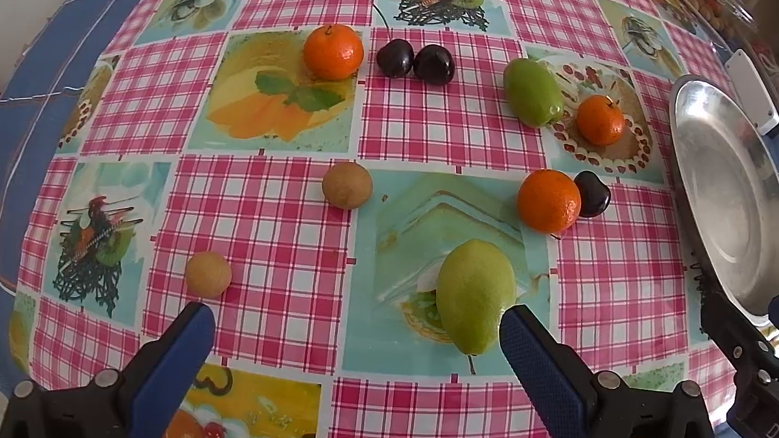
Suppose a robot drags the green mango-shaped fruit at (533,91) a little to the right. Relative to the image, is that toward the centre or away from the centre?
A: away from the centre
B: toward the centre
A
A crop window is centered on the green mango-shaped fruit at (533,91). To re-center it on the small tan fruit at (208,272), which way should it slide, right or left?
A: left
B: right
A
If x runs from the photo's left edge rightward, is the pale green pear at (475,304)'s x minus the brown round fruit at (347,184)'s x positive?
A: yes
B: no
A
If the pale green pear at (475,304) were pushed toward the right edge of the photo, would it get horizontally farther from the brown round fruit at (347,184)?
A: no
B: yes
B
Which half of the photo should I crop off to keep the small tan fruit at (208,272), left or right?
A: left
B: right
B
